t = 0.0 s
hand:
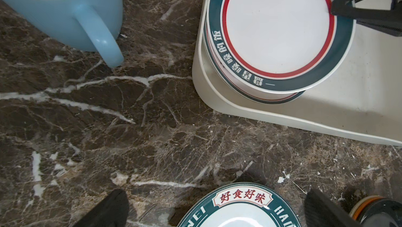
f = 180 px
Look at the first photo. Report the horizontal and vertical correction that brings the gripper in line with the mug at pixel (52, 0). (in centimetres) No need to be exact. Correction is 10 centimetres left and 9 centimetres up.
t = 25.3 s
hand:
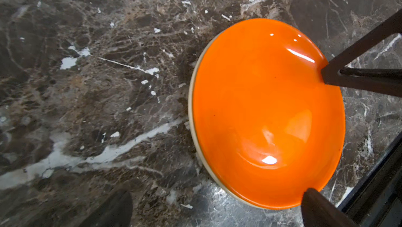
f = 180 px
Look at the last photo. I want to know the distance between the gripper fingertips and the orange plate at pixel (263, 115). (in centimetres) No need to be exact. About 9 centimetres.
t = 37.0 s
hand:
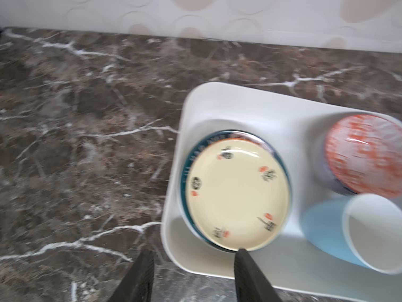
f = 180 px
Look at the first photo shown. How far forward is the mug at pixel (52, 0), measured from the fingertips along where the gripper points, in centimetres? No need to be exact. 6 centimetres from the fingertips.
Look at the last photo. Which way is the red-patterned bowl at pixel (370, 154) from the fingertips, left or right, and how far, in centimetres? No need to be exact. Close to 29 centimetres right.
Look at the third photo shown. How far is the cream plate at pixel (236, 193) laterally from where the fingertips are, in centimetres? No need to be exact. Probably 7 centimetres right.
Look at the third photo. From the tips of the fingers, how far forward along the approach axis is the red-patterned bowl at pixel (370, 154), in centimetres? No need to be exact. 20 centimetres or so.
